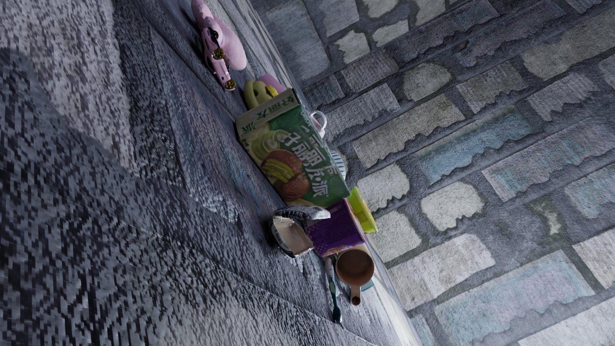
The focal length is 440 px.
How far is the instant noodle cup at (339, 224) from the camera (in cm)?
87.0
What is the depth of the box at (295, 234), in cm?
64.7
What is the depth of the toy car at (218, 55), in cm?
74.8
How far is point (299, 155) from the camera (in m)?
0.746
